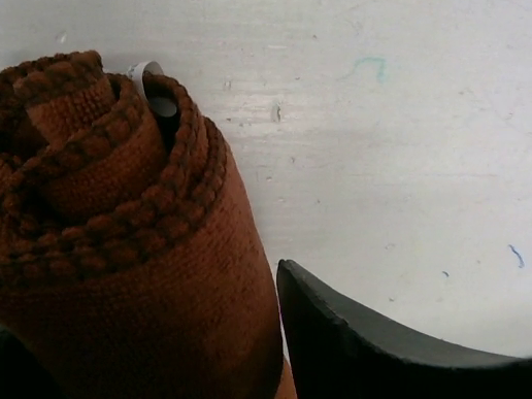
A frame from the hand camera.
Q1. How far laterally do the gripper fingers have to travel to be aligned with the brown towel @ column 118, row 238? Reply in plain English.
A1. For the brown towel: 9 millimeters to the left.

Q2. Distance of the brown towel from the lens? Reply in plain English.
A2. 74 millimeters from the camera.

